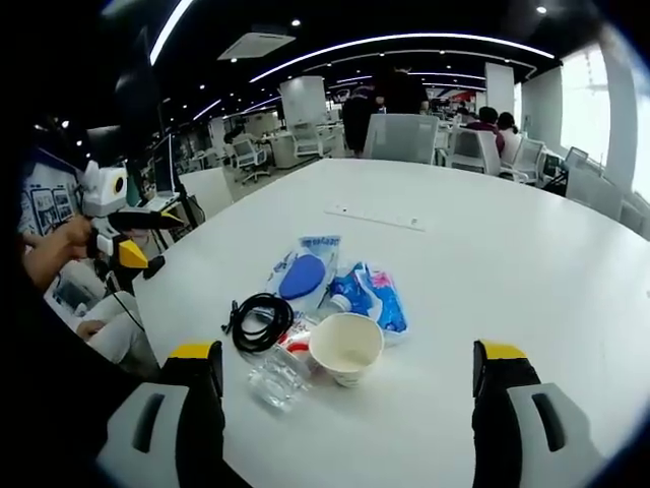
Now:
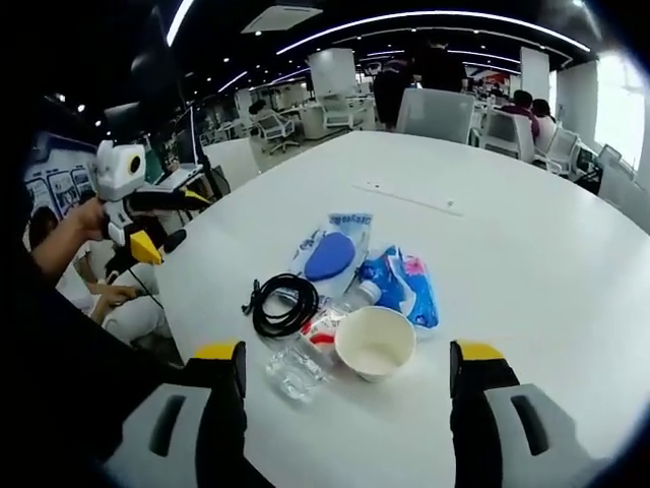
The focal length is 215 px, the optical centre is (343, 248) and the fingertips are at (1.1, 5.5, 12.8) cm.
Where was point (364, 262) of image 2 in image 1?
[334, 279]
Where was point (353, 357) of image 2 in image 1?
[327, 359]
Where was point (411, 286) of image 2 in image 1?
[378, 295]
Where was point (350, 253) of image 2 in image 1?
[321, 272]
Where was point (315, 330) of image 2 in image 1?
[291, 340]
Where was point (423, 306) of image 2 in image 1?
[391, 314]
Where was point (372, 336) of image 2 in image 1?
[343, 340]
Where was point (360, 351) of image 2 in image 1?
[332, 353]
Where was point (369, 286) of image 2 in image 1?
[339, 299]
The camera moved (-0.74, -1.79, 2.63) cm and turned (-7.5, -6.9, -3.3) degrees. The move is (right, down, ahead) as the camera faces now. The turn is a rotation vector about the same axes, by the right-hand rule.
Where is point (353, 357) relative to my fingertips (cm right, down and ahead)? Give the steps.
Match in image 1: (327, 359)
Lens distortion: too large to triangulate
Depth by eye ~ 24.6 cm
Right of the camera ~ 1.3 cm
Down from the camera ~ 13.8 cm
Offset = (right, down, depth) - fingertips = (1.3, 13.8, 24.6) - (1.1, 5.5, 12.8) = (0.2, 8.3, 11.8) cm
Would the fingertips close on that exact spot? no
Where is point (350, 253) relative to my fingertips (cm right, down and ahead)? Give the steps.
Match in image 1: (321, 272)
Lens distortion: small
With the camera's turn undone = (321, 272) rotated by (7.5, 6.9, 3.3) degrees = (347, 243)
Disparity in y = 243 - 253 = -10 px
Pixels from centre = 243 - 248 = -5 px
Depth = (focal length * move down - pixels from centre * move ahead) / disparity = (215 * (-1.79) - (-5) * 2.63) / (-10) = (-384.85 - (-13.15)) / (-10) = -371.7 / (-10) = 37.2 cm
Right of the camera = (x - centre x) * depth / focal length = (350 - 343) * 37.2 / 215 = 1.2 cm
Down from the camera = (y - centre y) * depth / focal length = (253 - 248) * 37.2 / 215 = 0.9 cm
Offset = (right, down, depth) - fingertips = (1.2, 0.9, 37.2) - (1.1, 5.5, 12.8) = (0.1, -4.6, 24.4) cm
Would the fingertips close on that exact spot? no
